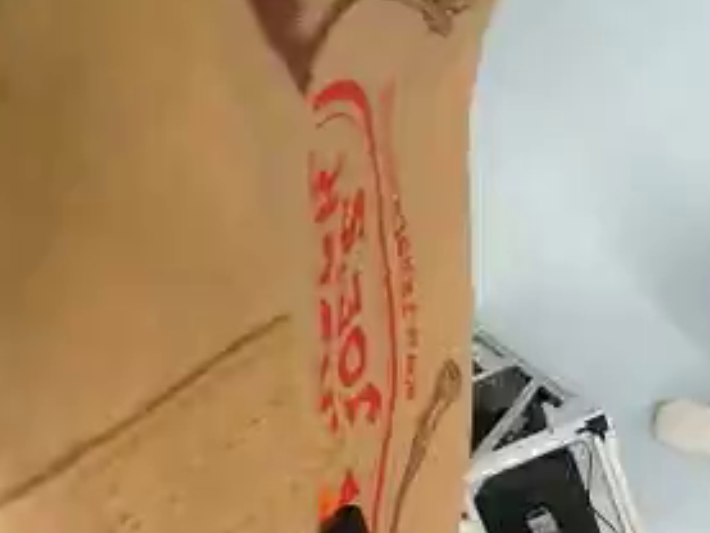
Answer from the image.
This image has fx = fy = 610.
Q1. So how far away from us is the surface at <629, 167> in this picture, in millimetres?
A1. 1275 mm

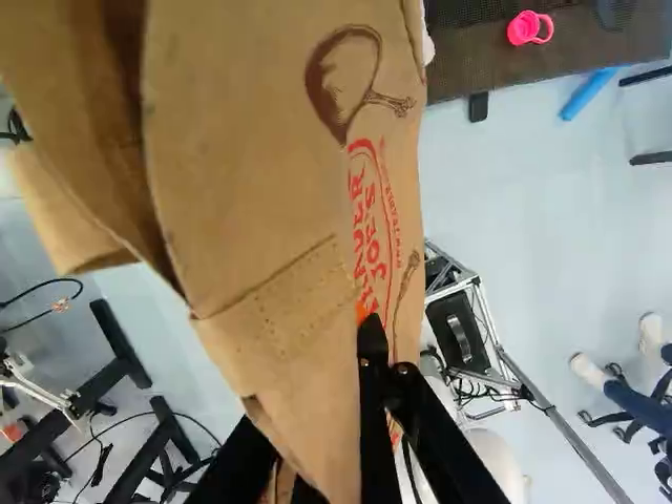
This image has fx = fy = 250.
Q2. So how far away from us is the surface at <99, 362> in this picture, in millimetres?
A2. 1454 mm

